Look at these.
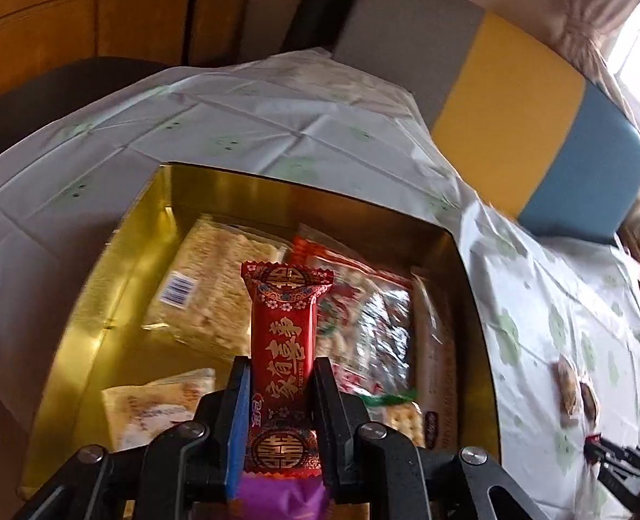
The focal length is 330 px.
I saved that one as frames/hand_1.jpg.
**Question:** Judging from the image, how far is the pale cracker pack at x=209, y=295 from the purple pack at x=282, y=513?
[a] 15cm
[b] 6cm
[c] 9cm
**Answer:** [a]

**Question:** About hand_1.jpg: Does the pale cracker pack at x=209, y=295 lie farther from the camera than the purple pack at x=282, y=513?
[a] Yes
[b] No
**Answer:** [a]

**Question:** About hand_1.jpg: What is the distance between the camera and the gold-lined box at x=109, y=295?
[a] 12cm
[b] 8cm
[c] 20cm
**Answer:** [c]

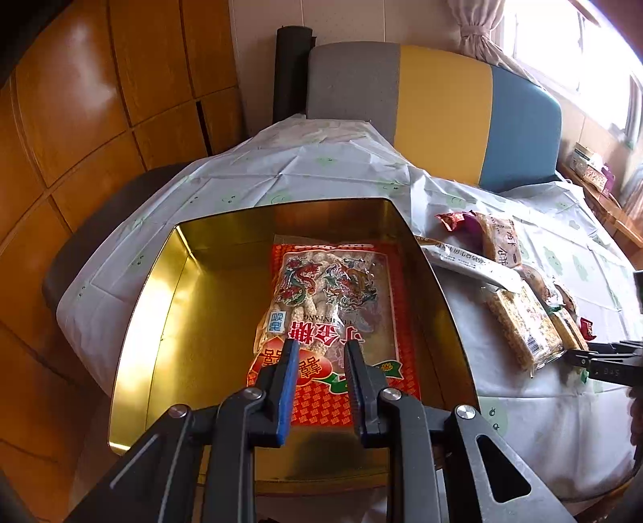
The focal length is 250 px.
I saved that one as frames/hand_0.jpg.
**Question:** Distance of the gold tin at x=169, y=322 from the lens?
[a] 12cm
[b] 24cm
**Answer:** [b]

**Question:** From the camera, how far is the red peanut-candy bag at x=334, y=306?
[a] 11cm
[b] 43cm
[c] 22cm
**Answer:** [c]

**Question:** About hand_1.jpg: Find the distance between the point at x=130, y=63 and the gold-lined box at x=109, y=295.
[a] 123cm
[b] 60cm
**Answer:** [b]

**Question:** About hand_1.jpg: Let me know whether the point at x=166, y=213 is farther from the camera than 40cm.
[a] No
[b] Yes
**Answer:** [a]

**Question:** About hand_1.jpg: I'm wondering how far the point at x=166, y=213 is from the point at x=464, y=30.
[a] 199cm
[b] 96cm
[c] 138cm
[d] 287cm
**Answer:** [b]

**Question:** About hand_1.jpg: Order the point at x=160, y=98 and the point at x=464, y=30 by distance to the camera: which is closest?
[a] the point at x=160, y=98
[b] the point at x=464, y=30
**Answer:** [a]

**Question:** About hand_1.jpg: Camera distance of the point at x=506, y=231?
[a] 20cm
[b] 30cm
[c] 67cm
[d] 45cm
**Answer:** [d]

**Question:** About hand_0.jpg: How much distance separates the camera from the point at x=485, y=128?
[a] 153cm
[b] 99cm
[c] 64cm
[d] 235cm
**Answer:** [c]

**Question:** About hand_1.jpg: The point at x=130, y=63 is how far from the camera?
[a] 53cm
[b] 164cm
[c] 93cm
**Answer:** [a]

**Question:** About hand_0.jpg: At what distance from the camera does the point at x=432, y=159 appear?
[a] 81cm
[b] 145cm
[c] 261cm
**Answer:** [a]

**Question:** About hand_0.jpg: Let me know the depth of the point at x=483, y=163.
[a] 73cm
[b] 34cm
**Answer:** [a]

